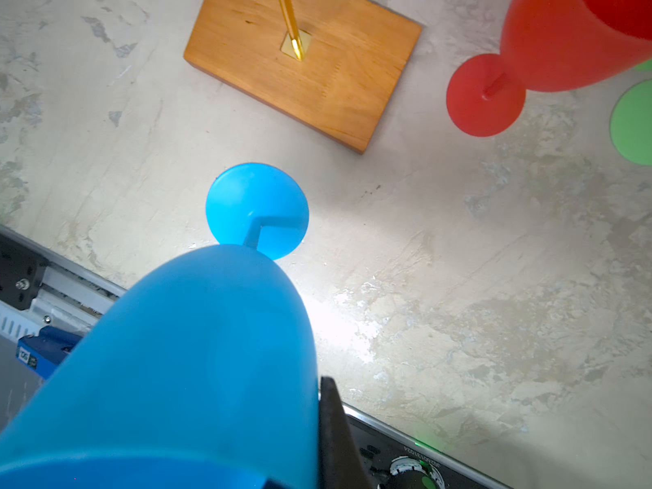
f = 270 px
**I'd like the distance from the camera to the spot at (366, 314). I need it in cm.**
31.2 cm.

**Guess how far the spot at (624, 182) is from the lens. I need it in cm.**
28.1 cm.

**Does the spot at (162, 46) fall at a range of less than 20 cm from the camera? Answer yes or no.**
No.

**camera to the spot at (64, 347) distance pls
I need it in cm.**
32.8 cm.

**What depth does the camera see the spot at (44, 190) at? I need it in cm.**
33.0 cm.

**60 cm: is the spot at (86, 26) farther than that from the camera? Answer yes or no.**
No.

